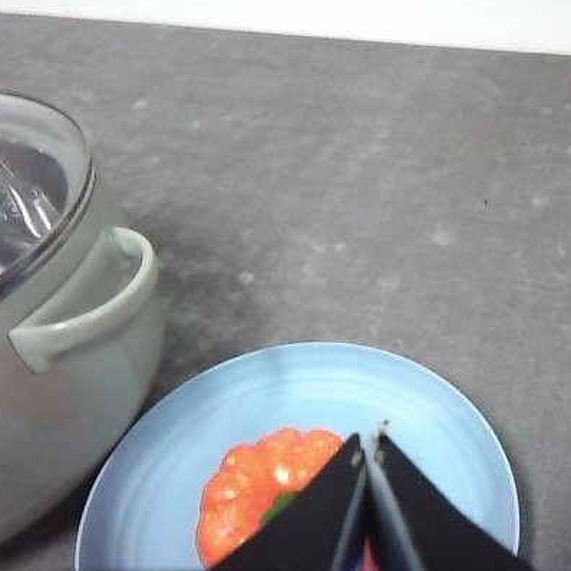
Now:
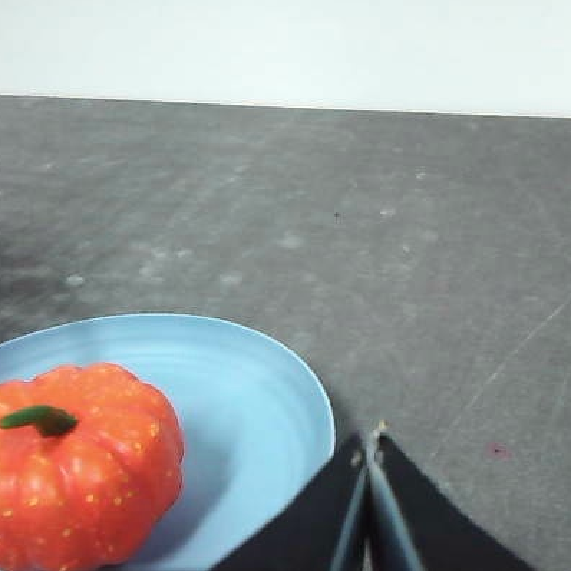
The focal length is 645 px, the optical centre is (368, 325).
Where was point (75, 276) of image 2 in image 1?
[245, 272]
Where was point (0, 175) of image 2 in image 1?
[154, 137]
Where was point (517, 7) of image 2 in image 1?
out of view
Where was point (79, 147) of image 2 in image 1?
[222, 99]
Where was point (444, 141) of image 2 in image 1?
out of view
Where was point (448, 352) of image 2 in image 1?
out of view
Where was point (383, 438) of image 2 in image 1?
on the gripper
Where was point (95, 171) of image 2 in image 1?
[242, 134]
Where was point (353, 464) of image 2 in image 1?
on the gripper
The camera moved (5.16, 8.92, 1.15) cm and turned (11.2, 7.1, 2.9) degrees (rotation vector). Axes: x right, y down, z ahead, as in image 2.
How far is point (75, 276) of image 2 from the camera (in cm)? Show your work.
Match in image 1: (245, 272)
Lens distortion: small
Without the rotation = (245, 272) rotated by (-11.2, -7.1, -2.9) degrees = (159, 408)
Parallax in y = 408 - 276 = 132 px
Pixels from centre = 408 - 325 = 83 px
Depth = (focal length * move down - pixels from centre * move ahead) / parallax = (645 * 8.92 - 83 * 1.15) / 132 = (5753.4 - 95.45) / 132 = 5657.95 / 132 = 42.9 cm
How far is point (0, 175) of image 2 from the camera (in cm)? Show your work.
Match in image 1: (154, 137)
Lens distortion: small
Without the rotation = (154, 137) rotated by (-11.2, -7.1, -2.9) degrees = (64, 275)
Parallax in y = 275 - 175 = 100 px
Pixels from centre = 275 - 325 = -50 px
Depth = (focal length * move down - pixels from centre * move ahead) / parallax = (645 * 8.92 - (-50) * 1.15) / 100 = (5753.4 - (-57.5)) / 100 = 5810.9 / 100 = 58.1 cm
